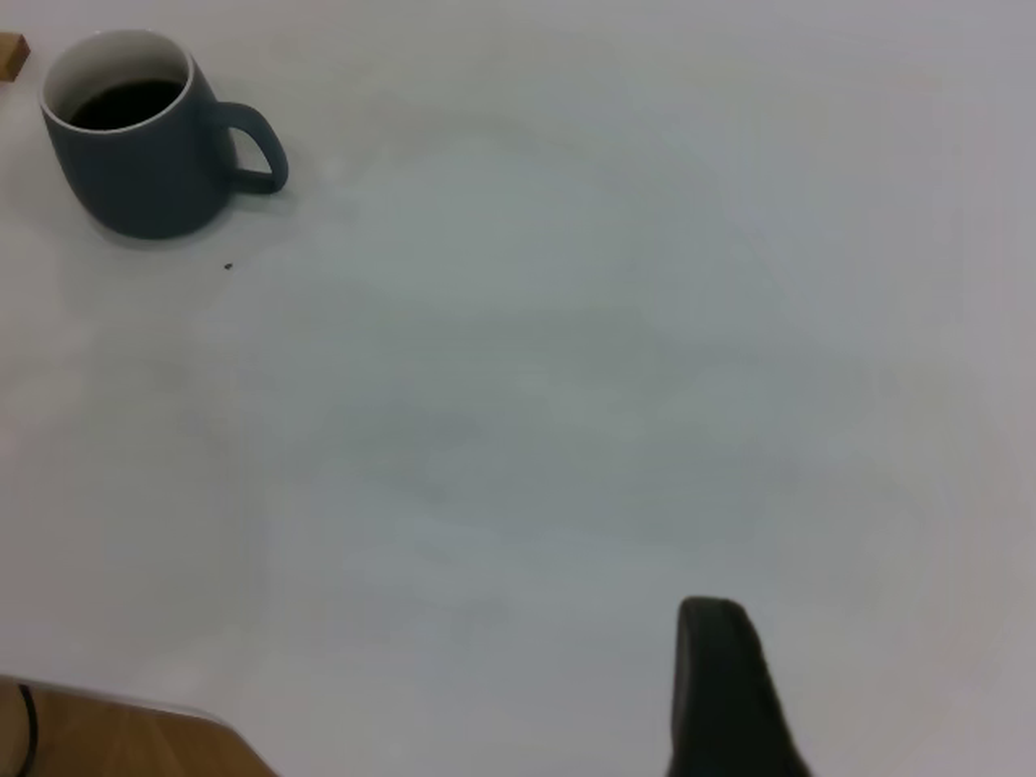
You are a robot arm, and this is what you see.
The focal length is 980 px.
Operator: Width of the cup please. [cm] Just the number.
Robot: 9.5
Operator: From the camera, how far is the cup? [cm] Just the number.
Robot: 53.9
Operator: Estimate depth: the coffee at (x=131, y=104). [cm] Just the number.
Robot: 58.9
